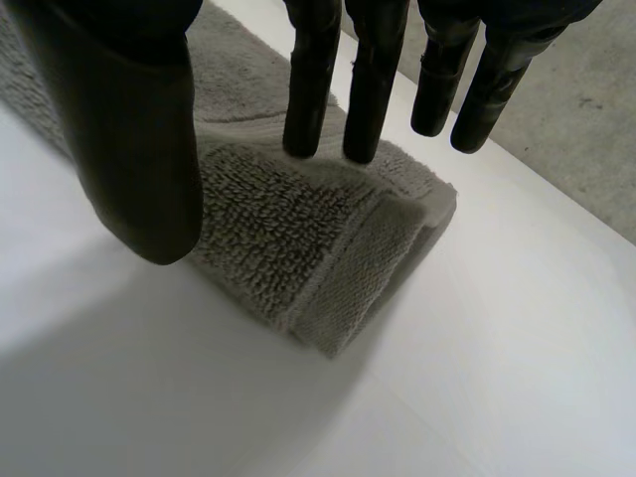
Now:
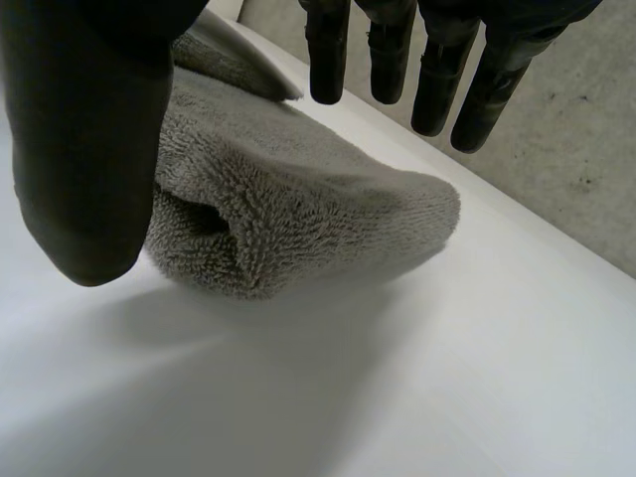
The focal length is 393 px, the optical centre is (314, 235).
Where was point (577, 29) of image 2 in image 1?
out of view
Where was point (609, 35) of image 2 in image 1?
out of view
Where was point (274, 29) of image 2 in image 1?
out of view
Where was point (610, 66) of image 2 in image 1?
out of view
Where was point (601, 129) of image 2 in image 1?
out of view
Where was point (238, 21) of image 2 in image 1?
out of view
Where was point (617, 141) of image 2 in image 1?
out of view
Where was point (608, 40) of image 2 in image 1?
out of view
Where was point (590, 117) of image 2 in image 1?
out of view
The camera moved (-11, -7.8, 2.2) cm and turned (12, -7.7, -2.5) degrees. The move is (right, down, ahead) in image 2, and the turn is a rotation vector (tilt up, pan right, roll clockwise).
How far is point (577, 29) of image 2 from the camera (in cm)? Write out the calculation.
In image 1: out of view, so can't triangulate
Estimated depth: about 53.8 cm
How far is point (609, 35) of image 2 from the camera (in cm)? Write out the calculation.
In image 1: out of view, so can't triangulate
Estimated depth: about 52.0 cm
